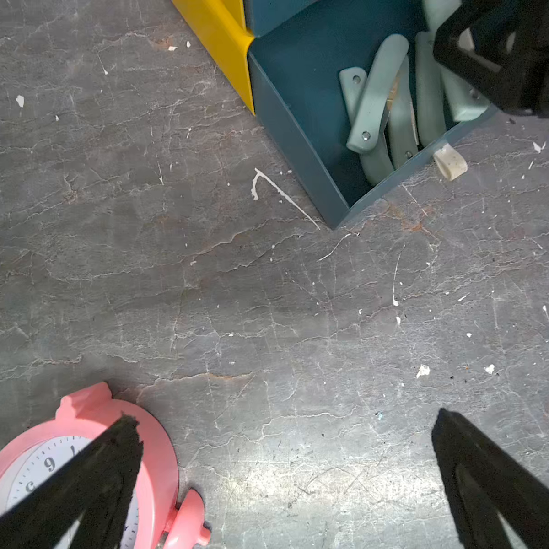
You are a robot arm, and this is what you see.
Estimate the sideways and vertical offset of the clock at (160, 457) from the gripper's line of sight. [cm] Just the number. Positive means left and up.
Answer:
[8.3, -10.5]
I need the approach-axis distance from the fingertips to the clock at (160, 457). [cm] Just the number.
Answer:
6.1
